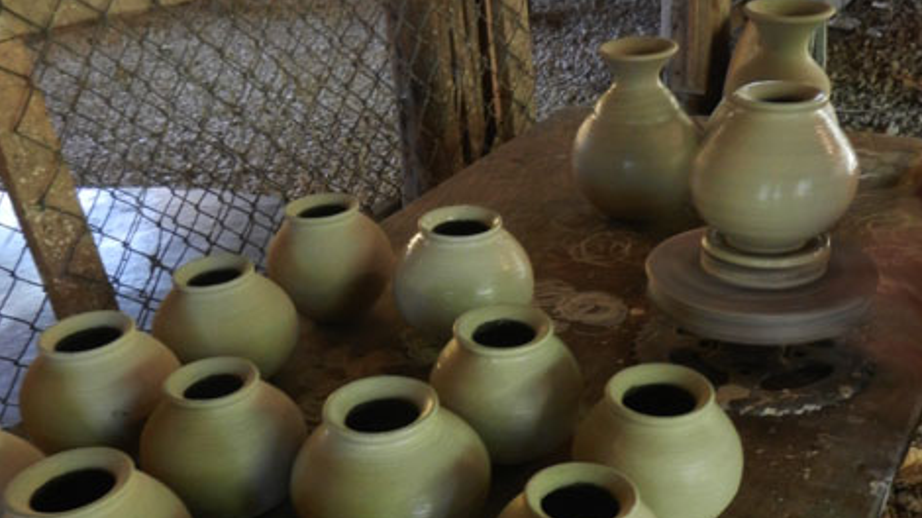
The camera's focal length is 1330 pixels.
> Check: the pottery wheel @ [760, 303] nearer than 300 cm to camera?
Yes.
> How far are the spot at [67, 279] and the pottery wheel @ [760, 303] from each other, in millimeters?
It's about 781 mm.
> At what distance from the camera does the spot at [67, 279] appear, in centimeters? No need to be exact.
Around 154 cm.
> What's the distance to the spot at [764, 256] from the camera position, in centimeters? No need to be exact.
137 cm, roughly.
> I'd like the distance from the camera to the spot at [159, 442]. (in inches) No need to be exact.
Close to 48 in.
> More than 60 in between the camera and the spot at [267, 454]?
No.
